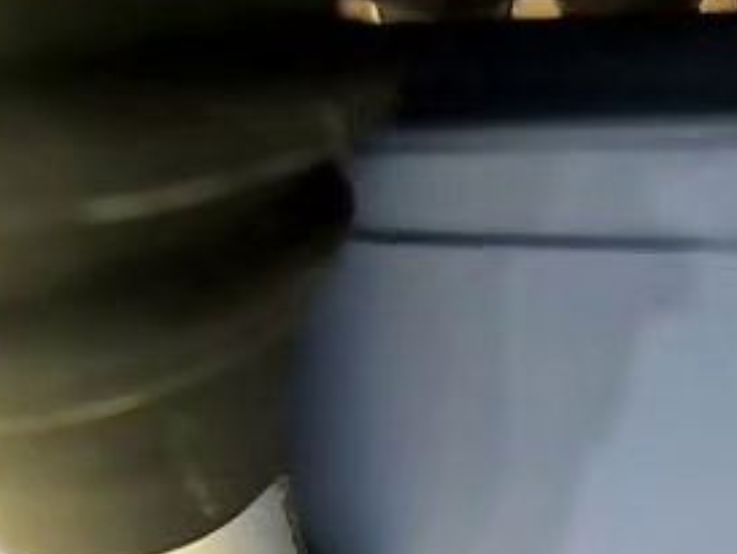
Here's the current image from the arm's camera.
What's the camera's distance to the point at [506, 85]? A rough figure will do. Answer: 3 inches
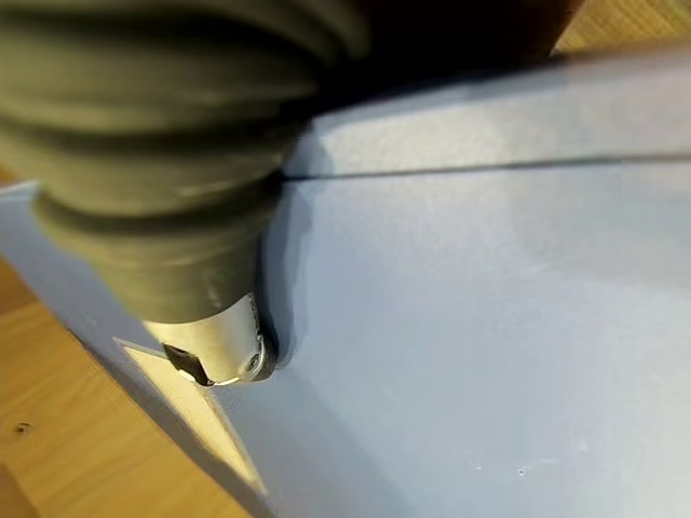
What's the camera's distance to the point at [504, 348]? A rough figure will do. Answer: 2 inches
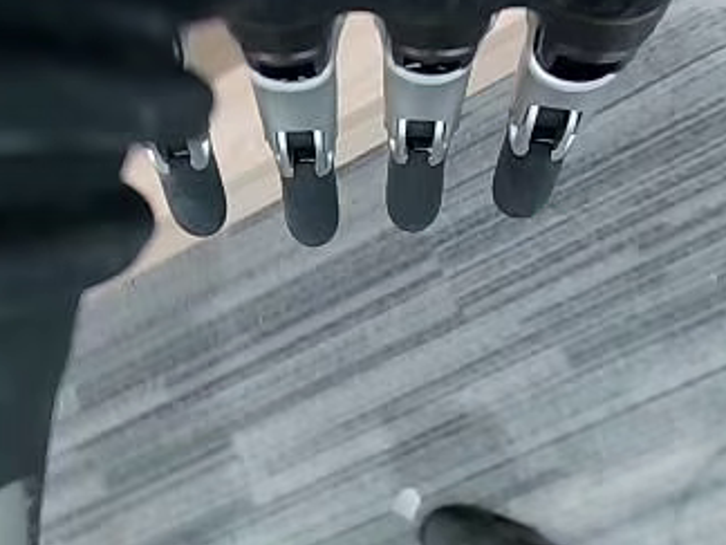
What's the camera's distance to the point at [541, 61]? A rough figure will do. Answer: 6 inches
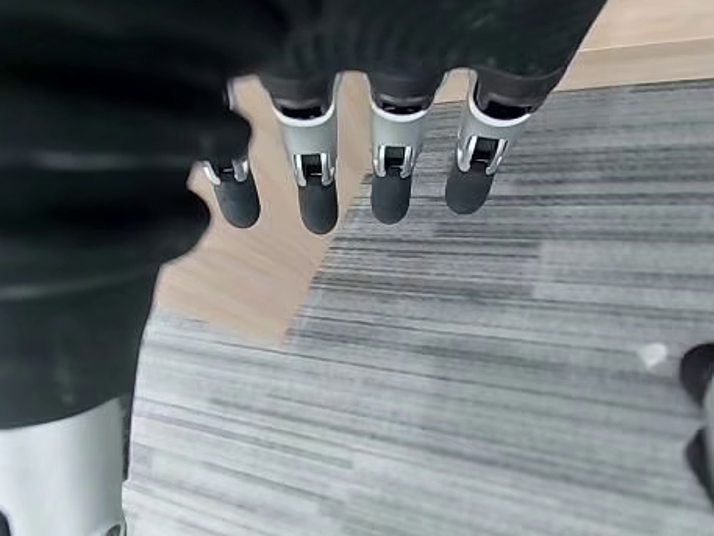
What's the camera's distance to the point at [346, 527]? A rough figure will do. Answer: 24 inches
